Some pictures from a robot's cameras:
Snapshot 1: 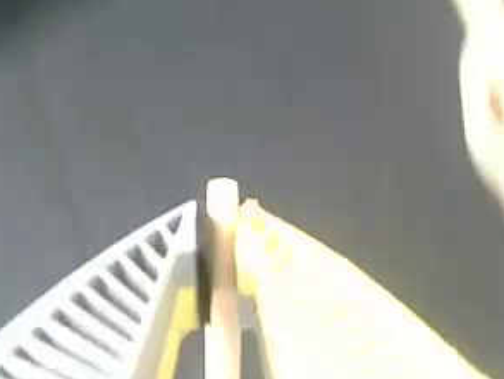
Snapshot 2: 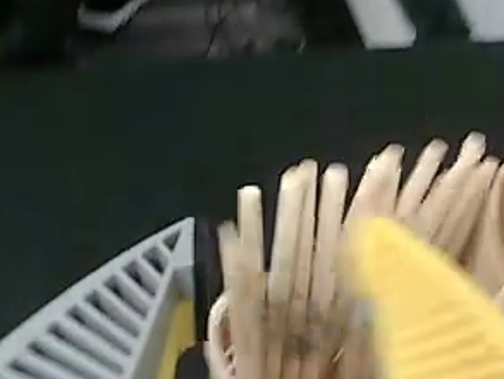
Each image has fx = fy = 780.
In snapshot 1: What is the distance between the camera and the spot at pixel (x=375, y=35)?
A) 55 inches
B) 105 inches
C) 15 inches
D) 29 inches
C) 15 inches

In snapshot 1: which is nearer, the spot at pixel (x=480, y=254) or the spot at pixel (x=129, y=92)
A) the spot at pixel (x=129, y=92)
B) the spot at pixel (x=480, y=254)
B) the spot at pixel (x=480, y=254)

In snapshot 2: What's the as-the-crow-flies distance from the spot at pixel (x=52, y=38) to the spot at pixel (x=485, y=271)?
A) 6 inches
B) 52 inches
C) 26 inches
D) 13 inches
C) 26 inches

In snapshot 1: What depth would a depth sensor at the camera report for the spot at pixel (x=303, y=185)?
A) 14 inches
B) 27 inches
A) 14 inches

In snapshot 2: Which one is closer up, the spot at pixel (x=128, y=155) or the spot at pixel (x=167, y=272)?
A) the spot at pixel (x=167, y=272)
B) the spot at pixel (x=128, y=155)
A) the spot at pixel (x=167, y=272)

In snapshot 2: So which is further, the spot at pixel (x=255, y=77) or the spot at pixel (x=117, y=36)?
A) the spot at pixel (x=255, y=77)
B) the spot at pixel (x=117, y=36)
B) the spot at pixel (x=117, y=36)

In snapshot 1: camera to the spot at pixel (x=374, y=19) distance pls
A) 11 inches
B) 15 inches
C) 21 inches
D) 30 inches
B) 15 inches

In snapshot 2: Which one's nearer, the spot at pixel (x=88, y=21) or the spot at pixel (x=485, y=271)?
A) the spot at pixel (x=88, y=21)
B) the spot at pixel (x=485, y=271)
B) the spot at pixel (x=485, y=271)

